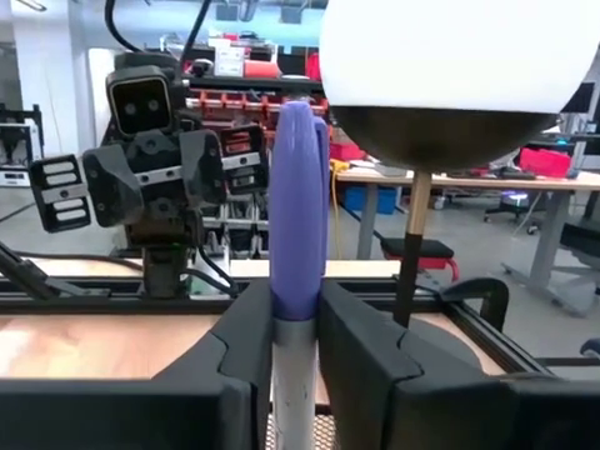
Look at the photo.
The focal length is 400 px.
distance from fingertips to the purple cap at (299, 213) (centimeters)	3
